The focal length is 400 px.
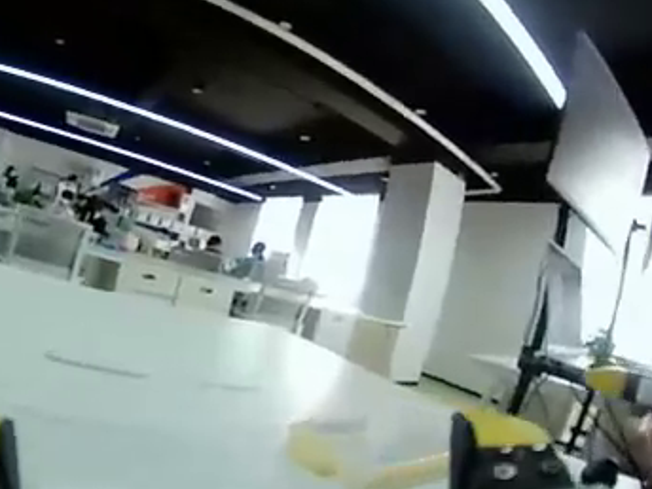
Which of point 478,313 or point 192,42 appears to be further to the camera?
point 478,313

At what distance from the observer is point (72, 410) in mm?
300

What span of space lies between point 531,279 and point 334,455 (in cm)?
480.5

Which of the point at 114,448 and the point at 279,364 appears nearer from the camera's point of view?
the point at 114,448

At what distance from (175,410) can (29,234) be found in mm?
1992

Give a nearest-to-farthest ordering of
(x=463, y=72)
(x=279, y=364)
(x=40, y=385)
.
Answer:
(x=40, y=385), (x=279, y=364), (x=463, y=72)

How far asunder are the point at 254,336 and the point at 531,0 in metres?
2.46

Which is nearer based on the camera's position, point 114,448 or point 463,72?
point 114,448

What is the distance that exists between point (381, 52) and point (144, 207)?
131.37 inches

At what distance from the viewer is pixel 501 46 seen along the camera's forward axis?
257.0cm

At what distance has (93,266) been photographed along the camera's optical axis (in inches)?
91.48

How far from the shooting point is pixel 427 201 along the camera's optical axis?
4.71 metres

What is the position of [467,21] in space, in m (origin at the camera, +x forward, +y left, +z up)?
(2.408, -1.098, 1.529)

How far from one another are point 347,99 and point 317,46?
0.87m

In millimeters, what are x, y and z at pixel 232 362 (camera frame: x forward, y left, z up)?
(688, 164, -216)

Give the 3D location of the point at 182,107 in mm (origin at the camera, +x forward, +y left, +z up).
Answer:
(4480, 1703, 1708)

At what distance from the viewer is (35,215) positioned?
174.9 centimetres

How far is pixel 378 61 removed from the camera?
10.300 ft

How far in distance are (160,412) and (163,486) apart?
0.475ft

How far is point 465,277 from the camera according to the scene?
16.735ft

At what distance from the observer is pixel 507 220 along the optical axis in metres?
4.93

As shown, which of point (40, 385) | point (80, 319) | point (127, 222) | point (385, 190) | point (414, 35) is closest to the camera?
point (40, 385)

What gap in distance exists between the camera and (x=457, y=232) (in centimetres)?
505.0
